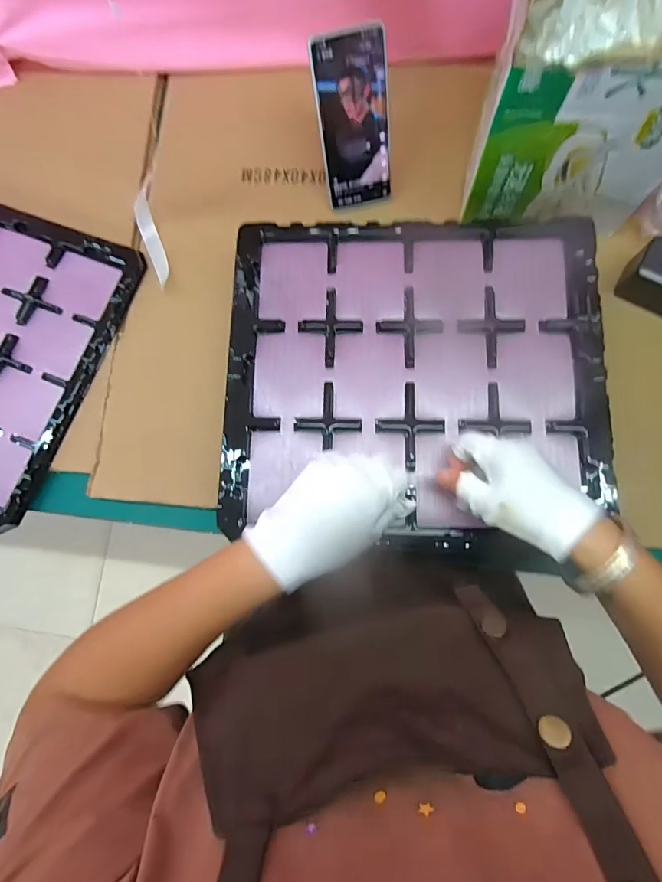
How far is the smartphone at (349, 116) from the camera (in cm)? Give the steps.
Edge pixels: (344, 30), (363, 204)
True span across the view ~ 19.6 cm
Span in the image = sqrt((363 - 344)**2 + (204 - 30)**2) = 175 px
Focal length ~ 440 px
Depth = focal length * true span / span in the image = 440 * 19.6 / 175 = 49.3 cm
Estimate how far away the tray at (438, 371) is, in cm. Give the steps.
Edge pixels: (225, 394), (607, 394)
True span across the view ~ 38.5 cm
Span in the image = 607 - 225 = 382 px
Depth = focal length * true span / span in the image = 440 * 38.5 / 382 = 44.3 cm
